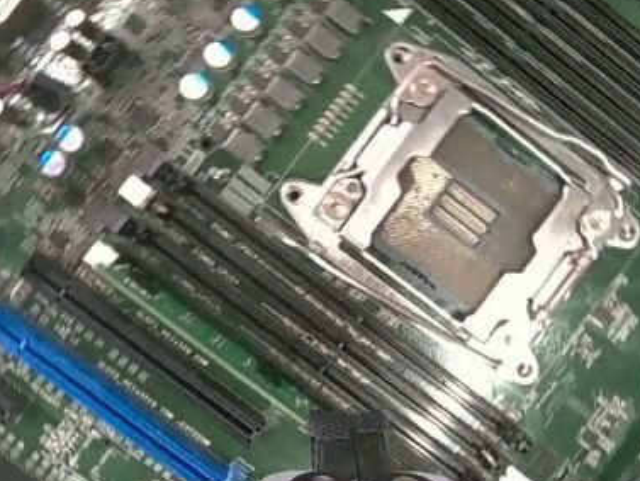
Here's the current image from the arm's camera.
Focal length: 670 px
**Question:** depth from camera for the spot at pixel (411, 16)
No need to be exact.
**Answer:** It's 22cm away.

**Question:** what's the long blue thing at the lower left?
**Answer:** a blue expansion slot

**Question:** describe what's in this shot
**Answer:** A close-up of a green computer motherboard with an empty CPU socket in a metal frame, black memory slots, a blue and a black expansion slot, and a dark gripper at the bottom edge.

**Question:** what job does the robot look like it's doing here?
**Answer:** It looks like computer hardware assembly or servicing, with the gripper held over a circuit board.

